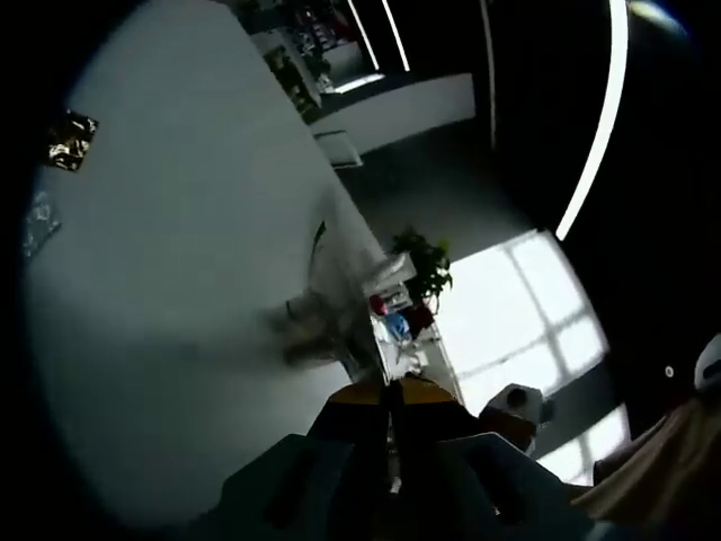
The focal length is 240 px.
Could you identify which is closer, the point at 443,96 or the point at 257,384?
the point at 257,384

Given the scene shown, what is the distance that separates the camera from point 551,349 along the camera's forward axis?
191.9 centimetres

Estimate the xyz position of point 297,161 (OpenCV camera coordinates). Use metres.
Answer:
(-0.251, -0.336, 0.609)

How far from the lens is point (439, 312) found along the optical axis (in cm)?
243.7

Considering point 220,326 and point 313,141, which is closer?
point 220,326

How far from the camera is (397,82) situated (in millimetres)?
2073

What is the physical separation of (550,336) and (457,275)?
123.5cm

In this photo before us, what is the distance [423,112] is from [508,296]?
2.346 m

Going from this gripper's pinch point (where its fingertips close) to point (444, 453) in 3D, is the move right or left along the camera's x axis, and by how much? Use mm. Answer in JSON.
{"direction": "right", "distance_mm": 19}

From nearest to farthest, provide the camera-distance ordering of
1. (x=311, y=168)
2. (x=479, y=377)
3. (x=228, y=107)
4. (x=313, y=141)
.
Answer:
(x=228, y=107), (x=311, y=168), (x=313, y=141), (x=479, y=377)

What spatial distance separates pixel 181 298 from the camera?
15.0 cm

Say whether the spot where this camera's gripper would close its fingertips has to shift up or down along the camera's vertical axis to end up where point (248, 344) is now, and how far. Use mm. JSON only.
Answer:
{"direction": "down", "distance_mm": 21}

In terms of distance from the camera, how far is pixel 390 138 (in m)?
2.608

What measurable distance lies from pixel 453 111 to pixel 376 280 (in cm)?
309.7

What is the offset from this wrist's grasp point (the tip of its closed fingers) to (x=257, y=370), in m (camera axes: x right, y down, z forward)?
(-0.129, 0.047, 0.086)

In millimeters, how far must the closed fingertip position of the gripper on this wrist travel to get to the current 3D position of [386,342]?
704

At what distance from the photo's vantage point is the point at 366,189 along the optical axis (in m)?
3.123

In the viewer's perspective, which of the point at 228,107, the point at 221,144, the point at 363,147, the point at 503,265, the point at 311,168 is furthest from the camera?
the point at 363,147

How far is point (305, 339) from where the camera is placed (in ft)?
0.910

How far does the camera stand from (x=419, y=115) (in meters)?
2.377

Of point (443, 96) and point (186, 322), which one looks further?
point (443, 96)

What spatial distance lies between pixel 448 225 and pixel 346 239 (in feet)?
6.956

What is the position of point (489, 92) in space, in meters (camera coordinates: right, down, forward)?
(1.252, -2.172, 1.988)

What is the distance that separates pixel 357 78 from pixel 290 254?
213.05 inches

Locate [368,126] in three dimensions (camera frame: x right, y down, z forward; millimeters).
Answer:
(-173, -1750, 2393)

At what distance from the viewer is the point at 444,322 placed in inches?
93.96

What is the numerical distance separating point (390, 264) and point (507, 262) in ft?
8.390
